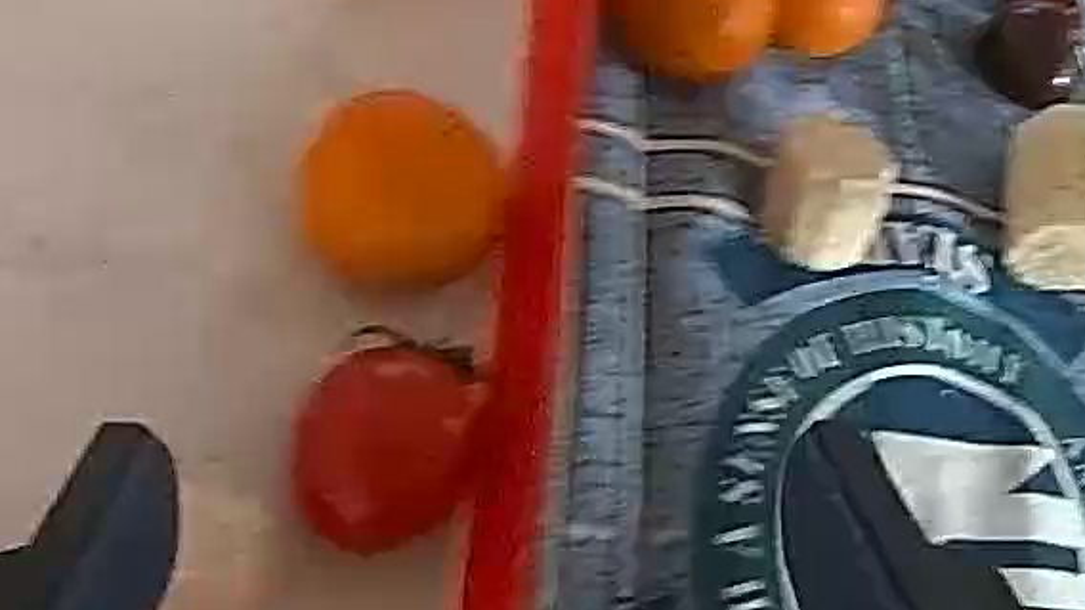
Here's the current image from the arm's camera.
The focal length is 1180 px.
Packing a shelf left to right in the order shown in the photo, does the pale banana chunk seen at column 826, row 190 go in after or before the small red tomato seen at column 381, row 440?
after
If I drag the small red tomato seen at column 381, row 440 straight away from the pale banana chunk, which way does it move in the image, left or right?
left
